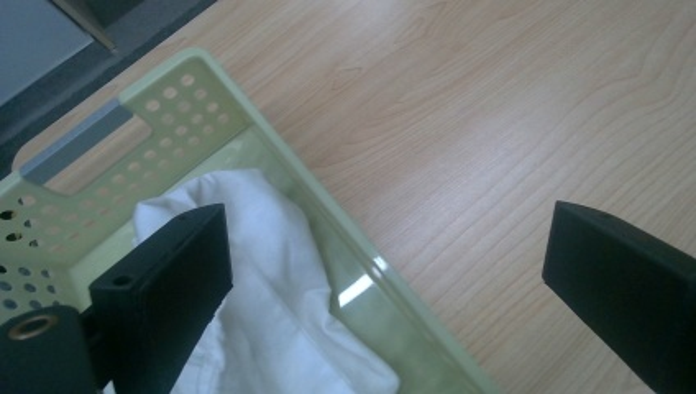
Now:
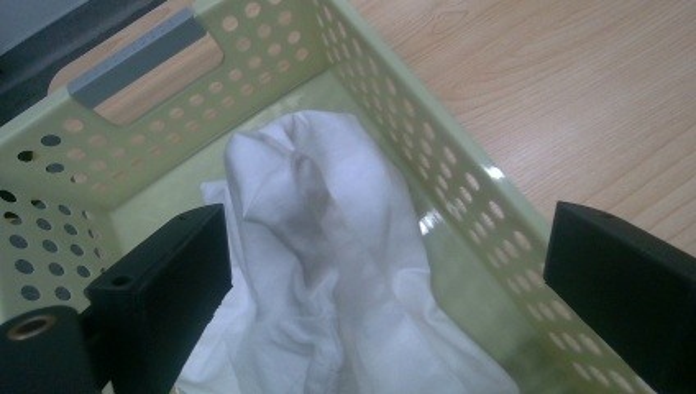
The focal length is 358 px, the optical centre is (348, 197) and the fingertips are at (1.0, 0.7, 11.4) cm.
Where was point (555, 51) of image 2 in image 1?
[430, 95]
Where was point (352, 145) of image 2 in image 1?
[254, 194]
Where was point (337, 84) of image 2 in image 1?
[256, 139]
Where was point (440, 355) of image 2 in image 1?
[333, 358]
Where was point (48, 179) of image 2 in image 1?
[8, 247]
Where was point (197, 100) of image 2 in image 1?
[136, 167]
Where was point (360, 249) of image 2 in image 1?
[258, 278]
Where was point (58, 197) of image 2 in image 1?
[18, 261]
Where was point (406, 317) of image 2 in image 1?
[302, 330]
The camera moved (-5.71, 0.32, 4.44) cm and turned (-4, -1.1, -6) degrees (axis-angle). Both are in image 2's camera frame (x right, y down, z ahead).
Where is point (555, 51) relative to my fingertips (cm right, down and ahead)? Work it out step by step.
In image 1: (430, 95)
Lens distortion: small
Without the rotation = (430, 95) rotated by (4, 1.1, 6) degrees = (451, 77)
Disparity in x = 451 - 555 = -104 px
Pixels from centre = 451 - 348 = 103 px
Depth = (focal length * move right - pixels from centre * move ahead) / disparity = (358 * (-5.71) - 103 * 4.44) / (-104) = (-2044.18 - 457.32) / (-104) = -2501.5 / (-104) = 24.1 cm
Right of the camera: about 14.2 cm
Down from the camera: about -9.9 cm
Offset = (right, down, depth) - fingertips = (14.2, -9.9, 24.1) - (1.0, 0.7, 11.4) = (13.2, -10.6, 12.7) cm
If I closed now, would that point be between the fingertips? no
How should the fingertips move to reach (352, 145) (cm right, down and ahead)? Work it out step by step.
In image 1: (254, 194)
Lens distortion: small
Without the rotation = (254, 194) rotated by (4, 1.1, 6) degrees = (263, 160)
Disparity in x = 263 - 352 = -89 px
Pixels from centre = 263 - 348 = -85 px
Depth = (focal length * move right - pixels from centre * move ahead) / disparity = (358 * (-5.71) - (-85) * 4.44) / (-89) = (-2044.18 - (-377.4)) / (-89) = -1666.78 / (-89) = 18.7 cm
Right of the camera = (x - centre x) * depth / focal length = (352 - 348) * 18.7 / 358 = 0.2 cm
Down from the camera = (y - centre y) * depth / focal length = (145 - 197) * 18.7 / 358 = -2.7 cm
Offset = (right, down, depth) - fingertips = (0.2, -2.7, 18.7) - (1.0, 0.7, 11.4) = (-0.8, -3.4, 7.3) cm
If I closed now, would that point be between the fingertips? no
